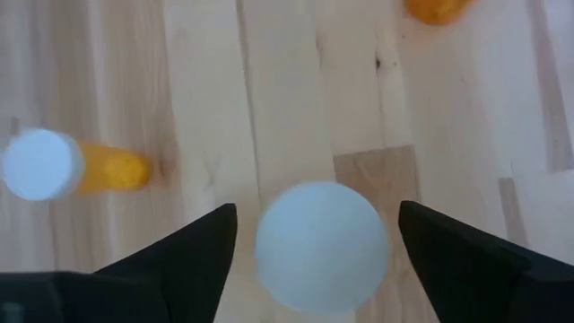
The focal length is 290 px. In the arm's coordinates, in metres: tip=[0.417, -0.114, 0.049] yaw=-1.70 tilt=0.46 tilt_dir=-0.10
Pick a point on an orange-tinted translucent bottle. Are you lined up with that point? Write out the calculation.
Orange-tinted translucent bottle: at (441, 16)
Where the gripper would land: (316, 215)
Error right in the image: about 0.076 m
Error up in the image: about 0.109 m
Image right, in the arm's axes = (cos(yaw), sin(yaw)) = (cos(-1.70), sin(-1.70)) = (-0.129, -0.992)
Image up, in the arm's axes = (-sin(yaw), cos(yaw)) = (0.992, -0.129)
Move = error right * image right + error up * image up = 0.076 * (-0.129, -0.992) + 0.109 * (0.992, -0.129) = (0.098, -0.089) m
Target = tip + move = (0.417, -0.114) + (0.098, -0.089) = (0.515, -0.203) m
Length of the move = sqrt(0.098^2 + (-0.089)^2) = 0.132 m
Lined up (within 0.02 m)? 0.132 >= 0.02, so no
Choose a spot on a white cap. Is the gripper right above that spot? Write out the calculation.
White cap: at (42, 158)
Where the gripper would land: (316, 215)
Error right in the image: about -0.100 m
Error up in the image: about 0.020 m
Image right, in the arm's axes = (cos(yaw), sin(yaw)) = (cos(-1.70), sin(-1.70)) = (-0.129, -0.992)
Image up, in the arm's axes = (-sin(yaw), cos(yaw)) = (0.992, -0.129)
Move = error right * image right + error up * image up = -0.100 * (-0.129, -0.992) + 0.020 * (0.992, -0.129) = (0.033, 0.097) m
Target = tip + move = (0.417, -0.114) + (0.033, 0.097) = (0.450, -0.017) m
Length of the move = sqrt(0.033^2 + 0.097^2) = 0.102 m
Lined up (within 0.02 m)? 0.102 >= 0.02, so no
